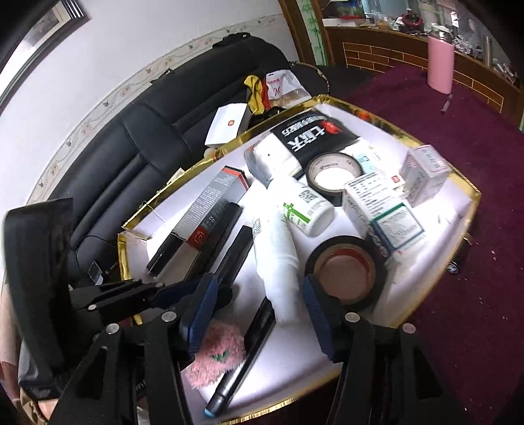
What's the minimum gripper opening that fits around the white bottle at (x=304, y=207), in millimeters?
My estimate is 33 millimeters.
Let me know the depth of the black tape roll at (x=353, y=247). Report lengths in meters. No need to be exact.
The camera is 0.14 meters from the black tape roll at (x=353, y=247).
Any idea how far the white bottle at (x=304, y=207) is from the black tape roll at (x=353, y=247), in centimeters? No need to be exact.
Approximately 5 centimeters.
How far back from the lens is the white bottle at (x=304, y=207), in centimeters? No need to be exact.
Somewhere near 15 centimeters.
